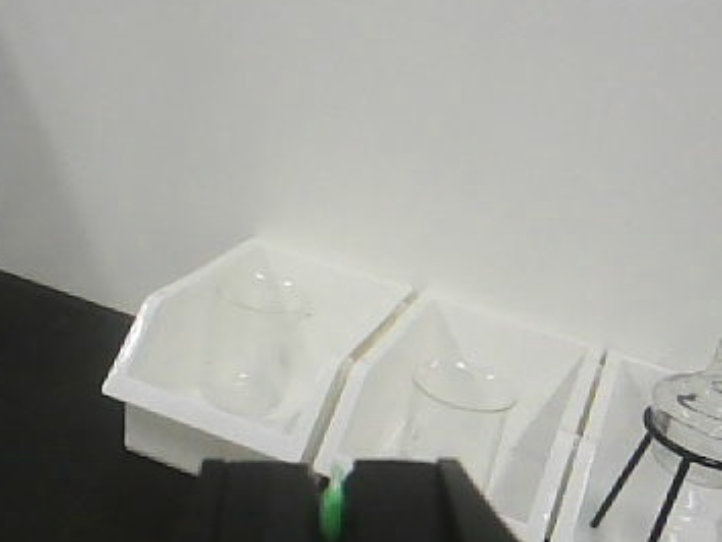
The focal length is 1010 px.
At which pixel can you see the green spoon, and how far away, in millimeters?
(333, 510), 112 millimeters

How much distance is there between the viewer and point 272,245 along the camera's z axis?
883 mm

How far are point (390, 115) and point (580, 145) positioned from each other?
15.3 centimetres

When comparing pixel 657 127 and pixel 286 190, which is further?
pixel 286 190

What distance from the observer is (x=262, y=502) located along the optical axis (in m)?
0.110

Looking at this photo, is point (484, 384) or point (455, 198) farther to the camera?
point (455, 198)

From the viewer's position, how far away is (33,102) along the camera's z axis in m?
0.927

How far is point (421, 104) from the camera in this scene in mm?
810

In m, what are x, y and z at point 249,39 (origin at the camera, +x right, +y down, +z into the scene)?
(-0.093, -0.194, 0.842)

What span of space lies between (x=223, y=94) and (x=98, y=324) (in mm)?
242

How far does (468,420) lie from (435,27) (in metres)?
0.309

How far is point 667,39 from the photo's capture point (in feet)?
2.424

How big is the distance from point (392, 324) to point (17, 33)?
0.443 meters

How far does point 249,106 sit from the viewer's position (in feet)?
2.818

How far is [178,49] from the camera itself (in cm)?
86.5

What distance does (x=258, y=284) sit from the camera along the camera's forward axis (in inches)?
33.60

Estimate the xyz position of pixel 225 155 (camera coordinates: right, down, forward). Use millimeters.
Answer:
(-119, -101, 879)
